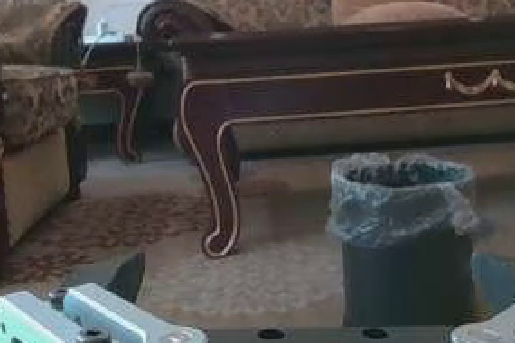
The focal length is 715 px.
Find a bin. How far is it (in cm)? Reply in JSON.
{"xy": [405, 237], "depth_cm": 108.3}
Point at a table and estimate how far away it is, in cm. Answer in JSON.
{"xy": [504, 50], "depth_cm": 164.9}
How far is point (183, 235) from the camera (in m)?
1.863
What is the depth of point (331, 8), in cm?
340.7
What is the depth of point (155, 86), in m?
3.270
